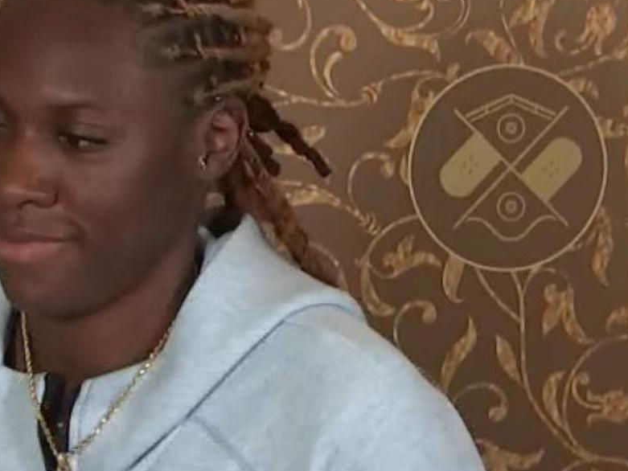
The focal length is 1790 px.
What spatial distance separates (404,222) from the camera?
1.80 metres

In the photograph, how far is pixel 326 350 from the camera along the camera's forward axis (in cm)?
133

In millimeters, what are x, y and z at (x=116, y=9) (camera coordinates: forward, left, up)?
(1329, 146, 168)

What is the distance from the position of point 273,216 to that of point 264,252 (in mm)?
99

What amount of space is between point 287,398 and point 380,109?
1.73 ft

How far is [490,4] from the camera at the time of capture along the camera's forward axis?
1.79m

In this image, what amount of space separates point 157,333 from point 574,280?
1.93 ft

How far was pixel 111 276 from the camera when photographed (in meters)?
1.34

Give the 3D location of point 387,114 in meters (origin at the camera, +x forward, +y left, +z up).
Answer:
(1.79, -0.07, 0.12)

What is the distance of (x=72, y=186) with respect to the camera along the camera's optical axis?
1300 millimetres

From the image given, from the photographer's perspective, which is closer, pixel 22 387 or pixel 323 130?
pixel 22 387

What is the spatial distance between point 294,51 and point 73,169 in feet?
1.68

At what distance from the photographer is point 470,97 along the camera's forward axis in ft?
5.90

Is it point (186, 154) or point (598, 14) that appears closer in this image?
point (186, 154)

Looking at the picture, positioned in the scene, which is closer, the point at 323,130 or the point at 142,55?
the point at 142,55

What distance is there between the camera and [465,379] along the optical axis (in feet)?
5.96

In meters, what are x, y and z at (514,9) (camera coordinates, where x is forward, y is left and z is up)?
(1.79, -0.20, 0.23)

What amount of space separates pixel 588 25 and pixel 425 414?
627 mm

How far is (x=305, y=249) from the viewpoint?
1.53m

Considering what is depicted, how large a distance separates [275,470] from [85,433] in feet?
0.51

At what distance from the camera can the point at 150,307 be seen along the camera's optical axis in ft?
4.54
